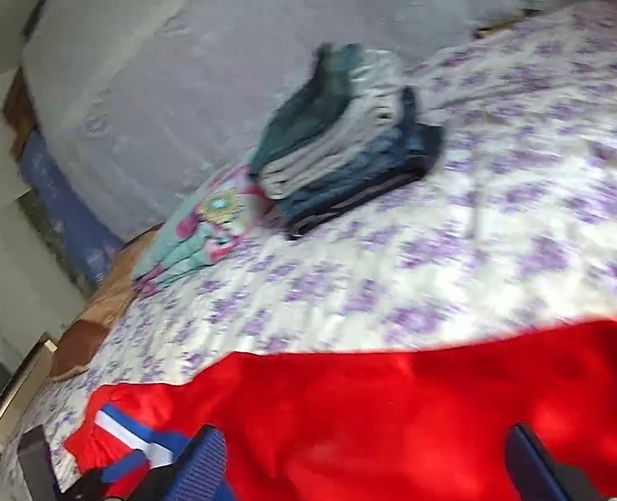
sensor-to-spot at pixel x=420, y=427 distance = 187 mm
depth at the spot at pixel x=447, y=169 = 485 mm
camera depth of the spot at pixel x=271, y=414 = 272 mm
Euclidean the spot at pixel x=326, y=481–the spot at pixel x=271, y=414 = 93 mm
